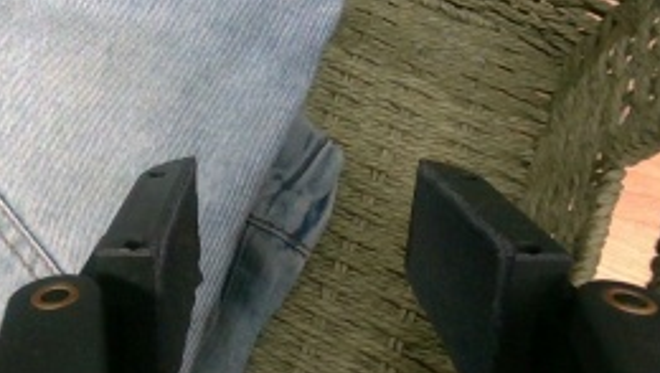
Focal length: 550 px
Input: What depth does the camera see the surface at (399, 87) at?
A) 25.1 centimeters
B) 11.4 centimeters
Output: A) 25.1 centimeters
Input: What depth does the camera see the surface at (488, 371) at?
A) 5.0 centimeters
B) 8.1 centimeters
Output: B) 8.1 centimeters
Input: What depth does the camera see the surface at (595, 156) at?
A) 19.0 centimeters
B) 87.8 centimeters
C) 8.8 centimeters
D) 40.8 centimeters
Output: A) 19.0 centimeters
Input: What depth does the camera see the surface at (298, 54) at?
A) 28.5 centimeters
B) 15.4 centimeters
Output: B) 15.4 centimeters
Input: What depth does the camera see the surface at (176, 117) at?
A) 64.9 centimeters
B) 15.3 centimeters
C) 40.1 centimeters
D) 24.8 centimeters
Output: B) 15.3 centimeters
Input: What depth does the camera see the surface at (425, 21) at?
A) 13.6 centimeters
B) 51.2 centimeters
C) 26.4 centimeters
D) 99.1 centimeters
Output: C) 26.4 centimeters
